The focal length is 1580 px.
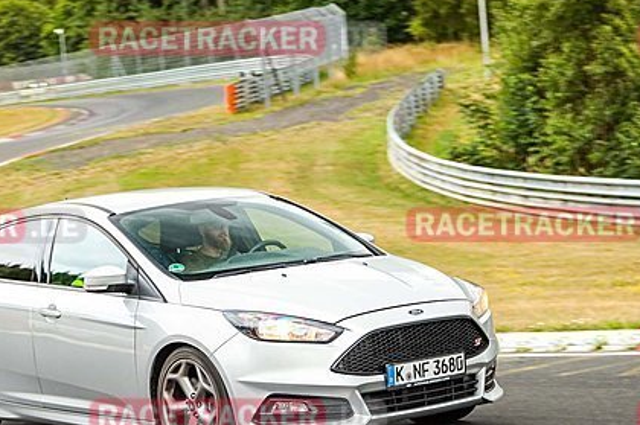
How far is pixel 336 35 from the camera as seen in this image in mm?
61479

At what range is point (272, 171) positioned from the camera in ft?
120

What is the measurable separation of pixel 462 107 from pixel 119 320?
25761mm

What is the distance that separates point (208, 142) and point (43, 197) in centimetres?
903

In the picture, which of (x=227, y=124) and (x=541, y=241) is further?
(x=227, y=124)

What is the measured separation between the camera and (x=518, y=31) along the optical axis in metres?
31.4

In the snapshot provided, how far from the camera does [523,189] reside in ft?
93.9

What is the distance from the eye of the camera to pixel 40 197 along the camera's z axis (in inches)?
1366

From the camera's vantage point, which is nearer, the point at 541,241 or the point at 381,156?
the point at 541,241

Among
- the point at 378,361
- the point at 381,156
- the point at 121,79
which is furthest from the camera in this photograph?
the point at 121,79

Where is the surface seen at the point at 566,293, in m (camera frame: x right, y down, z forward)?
(2.71, 0.89, 17.64)

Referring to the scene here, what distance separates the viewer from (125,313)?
31.3 feet

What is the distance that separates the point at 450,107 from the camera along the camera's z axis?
4892 cm

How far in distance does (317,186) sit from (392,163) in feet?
10.8

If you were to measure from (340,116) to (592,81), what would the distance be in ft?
59.6

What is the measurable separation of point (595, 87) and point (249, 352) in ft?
72.3

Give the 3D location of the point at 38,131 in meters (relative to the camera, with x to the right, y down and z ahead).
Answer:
(-9.54, -2.75, 53.55)

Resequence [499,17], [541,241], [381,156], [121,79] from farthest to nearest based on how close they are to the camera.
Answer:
[121,79] → [381,156] → [499,17] → [541,241]

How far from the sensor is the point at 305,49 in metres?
63.7

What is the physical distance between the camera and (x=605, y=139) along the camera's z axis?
29.5 meters

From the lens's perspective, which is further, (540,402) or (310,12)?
(310,12)

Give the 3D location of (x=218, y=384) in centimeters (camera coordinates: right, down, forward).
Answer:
(-57, 97, 889)

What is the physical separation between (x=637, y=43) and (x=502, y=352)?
15749mm
